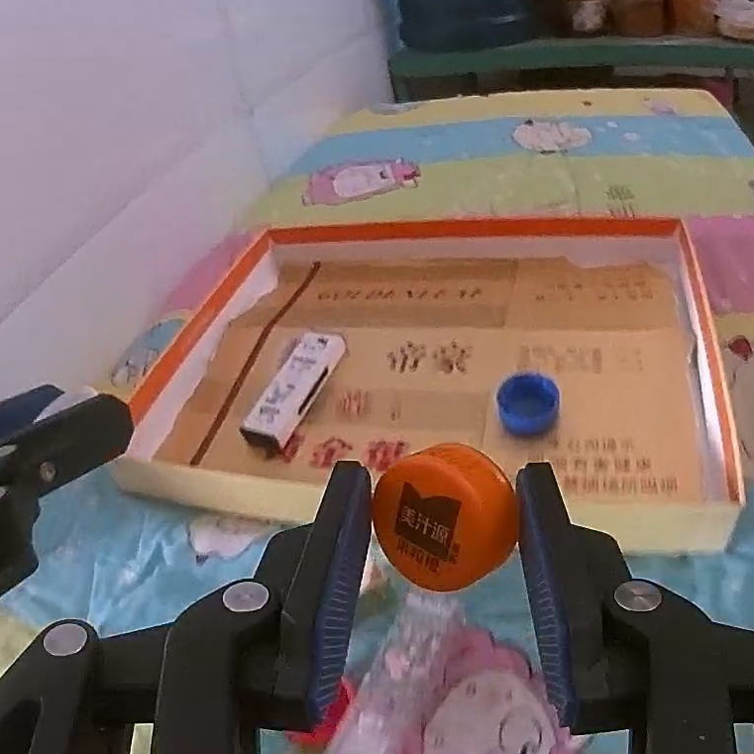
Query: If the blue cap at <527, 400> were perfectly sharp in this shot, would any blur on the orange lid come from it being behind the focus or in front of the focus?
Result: in front of the focus
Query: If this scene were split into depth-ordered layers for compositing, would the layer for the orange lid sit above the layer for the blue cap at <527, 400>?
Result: yes
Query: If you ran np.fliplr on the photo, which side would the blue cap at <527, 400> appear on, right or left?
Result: left
